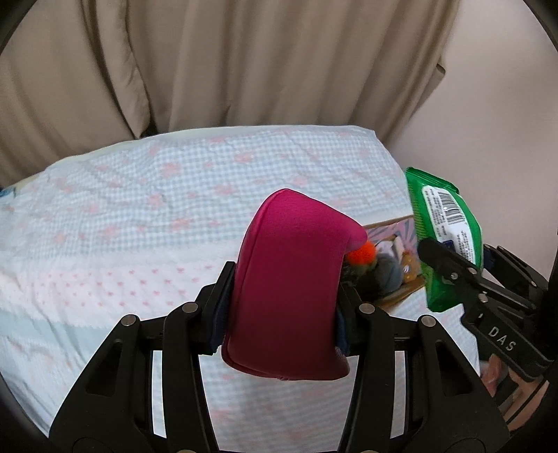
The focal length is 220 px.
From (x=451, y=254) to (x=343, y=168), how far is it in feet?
1.788

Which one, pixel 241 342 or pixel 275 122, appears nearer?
pixel 241 342

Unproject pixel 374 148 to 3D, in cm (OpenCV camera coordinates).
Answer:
(34.2, -25.0, 70.1)

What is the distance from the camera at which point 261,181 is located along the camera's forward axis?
0.554 metres

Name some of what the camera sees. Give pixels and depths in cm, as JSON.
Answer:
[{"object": "magenta pouch", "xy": [289, 286], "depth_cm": 9.5}]

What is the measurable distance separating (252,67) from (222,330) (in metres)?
0.660

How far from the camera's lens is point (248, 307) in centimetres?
9.0

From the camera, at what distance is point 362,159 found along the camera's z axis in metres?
0.659

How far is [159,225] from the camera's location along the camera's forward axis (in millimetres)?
455

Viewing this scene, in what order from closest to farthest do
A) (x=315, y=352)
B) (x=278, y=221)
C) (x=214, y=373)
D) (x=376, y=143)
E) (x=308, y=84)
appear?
(x=315, y=352) < (x=278, y=221) < (x=214, y=373) < (x=308, y=84) < (x=376, y=143)

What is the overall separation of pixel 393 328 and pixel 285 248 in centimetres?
6.1

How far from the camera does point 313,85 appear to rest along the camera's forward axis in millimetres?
606

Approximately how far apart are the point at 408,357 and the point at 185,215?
1.657 feet

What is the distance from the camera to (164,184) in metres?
0.504

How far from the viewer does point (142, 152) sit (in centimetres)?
54.2

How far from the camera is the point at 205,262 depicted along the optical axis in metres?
0.432

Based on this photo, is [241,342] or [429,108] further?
[429,108]

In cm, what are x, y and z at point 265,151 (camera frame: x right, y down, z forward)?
(-3.8, -18.2, 58.1)
